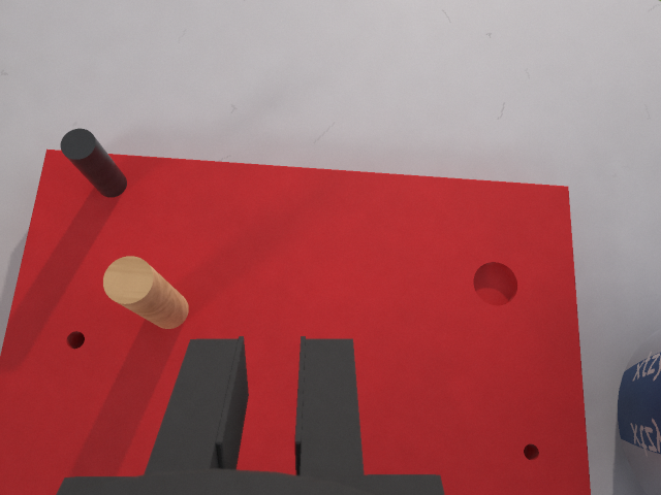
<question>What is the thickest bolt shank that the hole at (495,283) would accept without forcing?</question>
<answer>1.5cm.</answer>
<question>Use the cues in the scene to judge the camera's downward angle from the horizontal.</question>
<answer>73 deg.</answer>
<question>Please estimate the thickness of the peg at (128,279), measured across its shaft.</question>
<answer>1.2cm.</answer>
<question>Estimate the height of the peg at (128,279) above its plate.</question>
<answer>4.4cm.</answer>
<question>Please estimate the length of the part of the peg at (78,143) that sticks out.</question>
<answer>3.0cm.</answer>
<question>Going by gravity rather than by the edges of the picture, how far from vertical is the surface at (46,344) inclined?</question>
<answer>90 deg.</answer>
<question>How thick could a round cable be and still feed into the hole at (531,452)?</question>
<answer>0.5cm.</answer>
